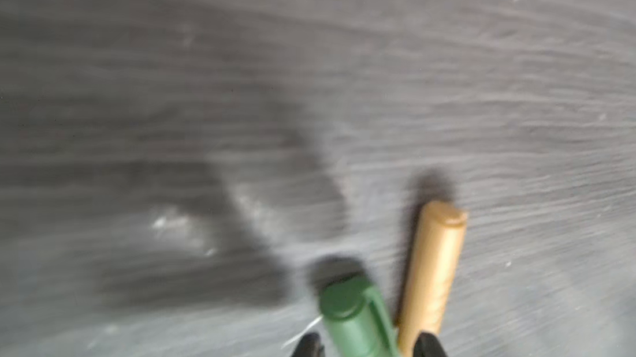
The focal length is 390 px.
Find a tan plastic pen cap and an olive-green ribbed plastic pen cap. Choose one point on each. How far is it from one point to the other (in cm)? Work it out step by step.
Tan plastic pen cap: pixel (432, 269), depth ≈ 10.8 cm
Olive-green ribbed plastic pen cap: pixel (357, 341), depth ≈ 10.7 cm
Gap in the image plane ≈ 2.8 cm
Depth gap = 10.8 - 10.7 = 0.1 cm
Distance = √(gap in the image plane² + depth gap²) = √(2.8² + 0.1²) = 2.8 cm
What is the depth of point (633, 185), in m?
0.181
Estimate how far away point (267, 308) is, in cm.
9.9
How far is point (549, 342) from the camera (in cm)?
23.8
